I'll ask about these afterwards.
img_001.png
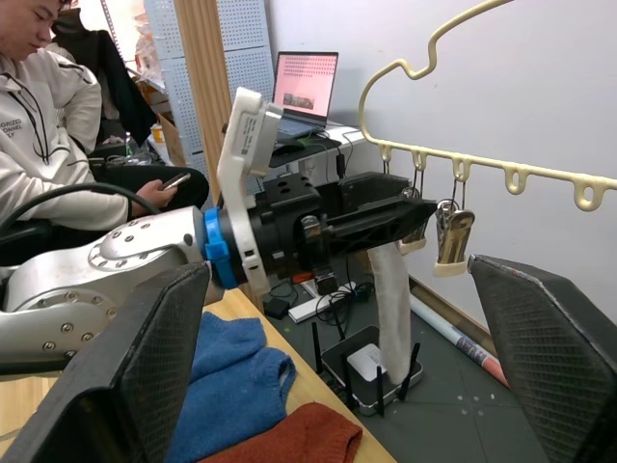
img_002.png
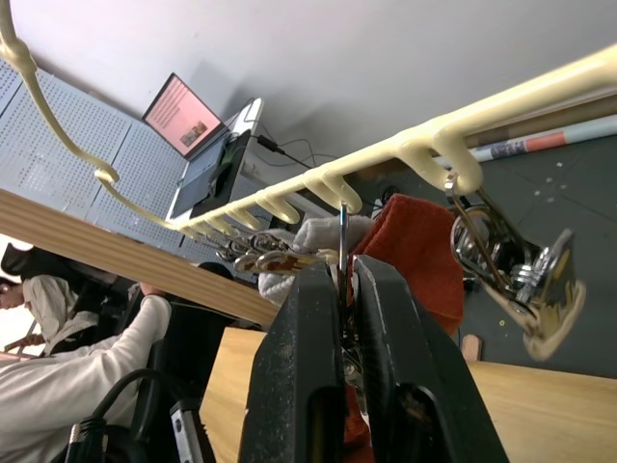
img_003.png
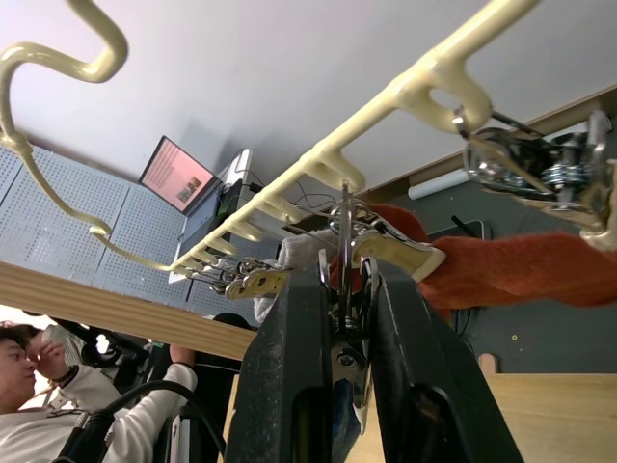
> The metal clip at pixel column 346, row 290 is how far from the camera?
9.3 centimeters.
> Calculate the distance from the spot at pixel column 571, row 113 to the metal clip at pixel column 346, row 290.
113.0 centimeters.
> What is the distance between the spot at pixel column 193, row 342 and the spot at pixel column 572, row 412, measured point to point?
44.8 centimeters.
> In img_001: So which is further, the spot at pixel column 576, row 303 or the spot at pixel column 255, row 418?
The spot at pixel column 255, row 418.
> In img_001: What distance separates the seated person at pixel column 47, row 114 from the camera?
96.0 centimeters.
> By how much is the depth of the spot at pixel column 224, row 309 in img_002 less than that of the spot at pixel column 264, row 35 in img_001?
102.4 centimeters.
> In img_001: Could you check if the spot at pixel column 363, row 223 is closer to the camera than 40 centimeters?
Yes.
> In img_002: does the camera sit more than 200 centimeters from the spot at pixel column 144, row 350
No.
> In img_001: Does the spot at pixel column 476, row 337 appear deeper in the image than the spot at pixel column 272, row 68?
No.
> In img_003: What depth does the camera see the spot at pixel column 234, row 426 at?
6.0 centimeters.
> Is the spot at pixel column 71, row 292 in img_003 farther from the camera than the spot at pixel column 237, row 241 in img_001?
Yes.
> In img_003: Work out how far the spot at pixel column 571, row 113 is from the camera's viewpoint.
95.2 centimeters.
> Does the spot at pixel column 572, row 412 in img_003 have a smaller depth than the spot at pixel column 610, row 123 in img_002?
Yes.
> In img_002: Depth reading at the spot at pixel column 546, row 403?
27.2 centimeters.
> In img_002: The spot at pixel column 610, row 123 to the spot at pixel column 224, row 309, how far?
98.7 centimeters.
